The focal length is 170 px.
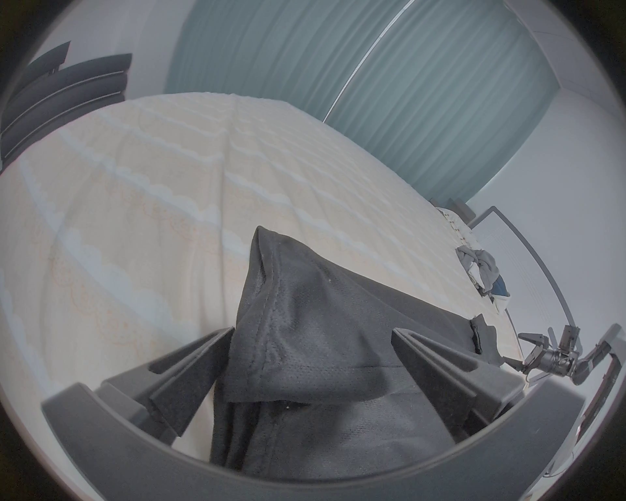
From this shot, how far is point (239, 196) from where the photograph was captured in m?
0.149

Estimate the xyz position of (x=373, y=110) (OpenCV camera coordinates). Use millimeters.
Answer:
(481, -1100, 1044)

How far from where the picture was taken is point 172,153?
13.7 cm

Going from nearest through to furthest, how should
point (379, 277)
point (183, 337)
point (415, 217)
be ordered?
point (183, 337)
point (379, 277)
point (415, 217)

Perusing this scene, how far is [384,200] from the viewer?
39.3cm

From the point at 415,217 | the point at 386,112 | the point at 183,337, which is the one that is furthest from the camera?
the point at 386,112

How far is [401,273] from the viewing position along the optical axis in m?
0.223

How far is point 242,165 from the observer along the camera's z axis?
181 mm

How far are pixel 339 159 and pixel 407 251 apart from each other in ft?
0.999

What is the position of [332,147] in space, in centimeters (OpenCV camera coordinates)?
(6.8, -33.4, 49.6)

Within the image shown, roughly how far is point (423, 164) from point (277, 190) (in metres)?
1.688

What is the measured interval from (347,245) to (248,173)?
0.142 m

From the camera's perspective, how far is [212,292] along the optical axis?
89 millimetres

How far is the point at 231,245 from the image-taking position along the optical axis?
116mm

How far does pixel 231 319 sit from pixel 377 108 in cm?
158.7

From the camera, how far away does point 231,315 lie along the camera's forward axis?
87 millimetres

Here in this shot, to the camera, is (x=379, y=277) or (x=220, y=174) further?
(x=379, y=277)

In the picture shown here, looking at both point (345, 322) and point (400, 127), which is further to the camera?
point (400, 127)

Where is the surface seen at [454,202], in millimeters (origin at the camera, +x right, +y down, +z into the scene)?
(1580, -530, 1486)

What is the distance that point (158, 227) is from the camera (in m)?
0.092

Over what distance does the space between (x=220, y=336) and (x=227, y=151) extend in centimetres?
21.1

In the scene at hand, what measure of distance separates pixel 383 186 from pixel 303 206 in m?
0.431

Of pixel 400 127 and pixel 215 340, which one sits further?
pixel 400 127
